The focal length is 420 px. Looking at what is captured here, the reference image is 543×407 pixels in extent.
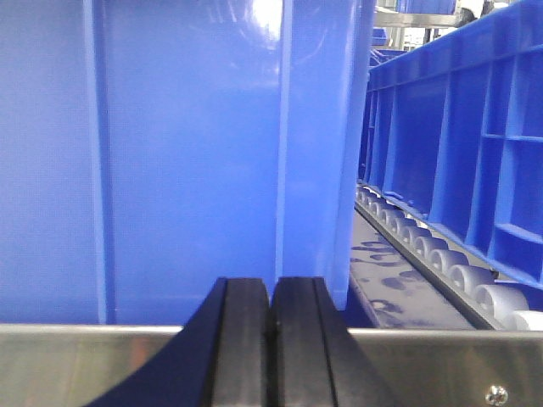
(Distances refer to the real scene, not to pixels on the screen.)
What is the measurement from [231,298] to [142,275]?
117 mm

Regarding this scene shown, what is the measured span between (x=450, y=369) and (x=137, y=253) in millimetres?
163

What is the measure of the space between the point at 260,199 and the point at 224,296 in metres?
0.096

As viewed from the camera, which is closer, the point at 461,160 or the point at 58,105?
the point at 58,105

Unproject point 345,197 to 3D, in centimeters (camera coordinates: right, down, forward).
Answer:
(4.0, 0.6, 19.8)

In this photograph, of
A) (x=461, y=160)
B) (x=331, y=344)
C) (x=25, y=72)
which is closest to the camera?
(x=331, y=344)

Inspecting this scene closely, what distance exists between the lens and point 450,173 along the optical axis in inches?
12.20

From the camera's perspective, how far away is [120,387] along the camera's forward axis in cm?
6.7

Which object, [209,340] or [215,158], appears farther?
[215,158]

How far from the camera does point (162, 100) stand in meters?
0.179

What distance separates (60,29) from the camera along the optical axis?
0.175 m

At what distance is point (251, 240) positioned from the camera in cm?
19.4

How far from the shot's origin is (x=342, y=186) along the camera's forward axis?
0.646 ft

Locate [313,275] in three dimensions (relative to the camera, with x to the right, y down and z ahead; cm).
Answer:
(2.5, 4.4, 20.2)

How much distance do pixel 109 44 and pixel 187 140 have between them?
4.8 centimetres

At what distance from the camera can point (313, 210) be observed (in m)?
0.196

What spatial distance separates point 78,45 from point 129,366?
0.148 metres

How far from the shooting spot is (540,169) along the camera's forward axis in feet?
0.717

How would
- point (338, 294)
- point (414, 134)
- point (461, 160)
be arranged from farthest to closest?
point (414, 134), point (461, 160), point (338, 294)

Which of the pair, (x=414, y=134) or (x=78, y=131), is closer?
(x=78, y=131)

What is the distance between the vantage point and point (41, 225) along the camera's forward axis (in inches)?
7.46

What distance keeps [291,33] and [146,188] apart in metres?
0.093

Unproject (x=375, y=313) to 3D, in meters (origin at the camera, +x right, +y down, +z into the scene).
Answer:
(0.069, 0.078, 0.254)
